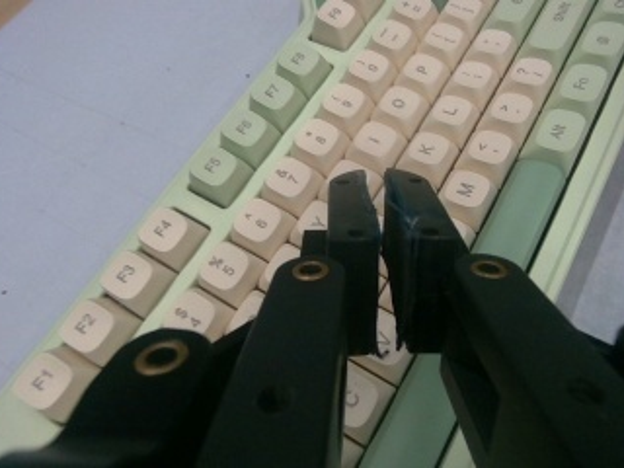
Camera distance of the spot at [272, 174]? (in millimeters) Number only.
152
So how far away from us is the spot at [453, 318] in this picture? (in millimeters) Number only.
80
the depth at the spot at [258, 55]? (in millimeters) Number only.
238
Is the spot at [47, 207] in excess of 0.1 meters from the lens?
yes
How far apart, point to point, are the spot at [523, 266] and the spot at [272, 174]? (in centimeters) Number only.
8.9
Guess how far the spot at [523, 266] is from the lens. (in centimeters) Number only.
12.6
